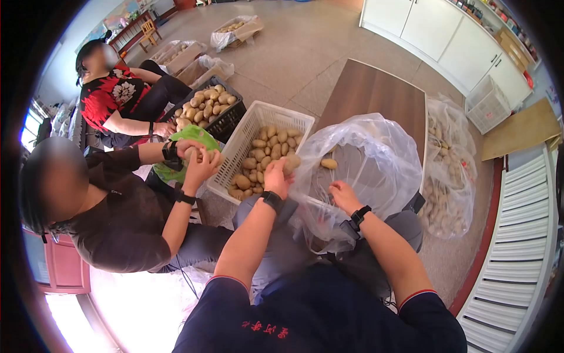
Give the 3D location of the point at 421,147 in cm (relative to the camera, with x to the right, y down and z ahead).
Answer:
(62.8, -18.9, 72.5)

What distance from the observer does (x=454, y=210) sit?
80.4 centimetres

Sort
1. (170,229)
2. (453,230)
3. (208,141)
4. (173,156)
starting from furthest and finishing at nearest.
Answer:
(453,230)
(208,141)
(173,156)
(170,229)

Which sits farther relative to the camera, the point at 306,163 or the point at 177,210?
the point at 306,163

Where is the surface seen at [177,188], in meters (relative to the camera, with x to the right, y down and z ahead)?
(-0.351, 0.011, 0.459)

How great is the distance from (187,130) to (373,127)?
30.45 inches

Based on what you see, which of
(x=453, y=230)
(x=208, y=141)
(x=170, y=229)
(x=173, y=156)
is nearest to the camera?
(x=170, y=229)

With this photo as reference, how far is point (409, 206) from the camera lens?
64.6 centimetres

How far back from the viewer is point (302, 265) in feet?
1.558

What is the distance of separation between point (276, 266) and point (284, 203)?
0.186 meters

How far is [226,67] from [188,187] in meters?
1.095

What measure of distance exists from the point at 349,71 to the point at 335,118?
37.3cm

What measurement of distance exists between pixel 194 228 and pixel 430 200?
48.23 inches

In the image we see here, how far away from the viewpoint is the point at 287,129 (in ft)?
2.891

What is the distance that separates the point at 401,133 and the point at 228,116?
783mm

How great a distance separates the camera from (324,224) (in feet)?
2.144

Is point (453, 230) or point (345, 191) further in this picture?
point (453, 230)

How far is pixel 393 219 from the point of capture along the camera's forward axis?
52.6 centimetres

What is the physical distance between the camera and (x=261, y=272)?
0.487 m

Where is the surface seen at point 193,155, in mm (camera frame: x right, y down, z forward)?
(-306, -87, 477)

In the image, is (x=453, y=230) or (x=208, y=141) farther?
(x=453, y=230)

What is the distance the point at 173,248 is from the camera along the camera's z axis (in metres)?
0.406

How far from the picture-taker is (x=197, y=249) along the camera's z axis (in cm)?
45.2
